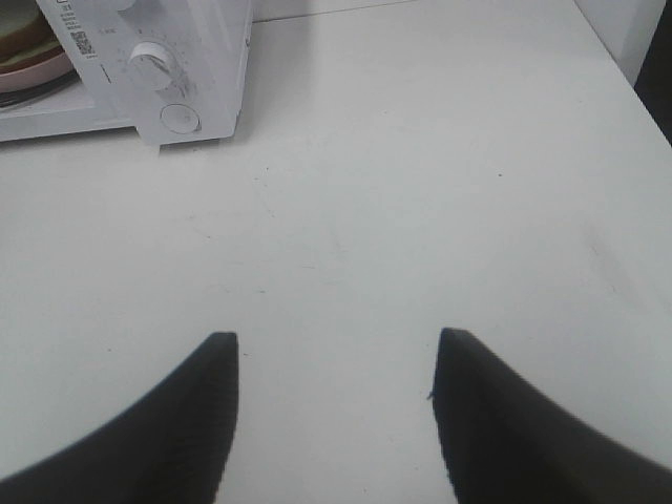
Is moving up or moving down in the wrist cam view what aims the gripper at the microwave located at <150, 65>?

up

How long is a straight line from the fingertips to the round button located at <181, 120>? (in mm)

436

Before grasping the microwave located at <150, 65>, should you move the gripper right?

No.

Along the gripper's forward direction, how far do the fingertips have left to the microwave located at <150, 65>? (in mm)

363

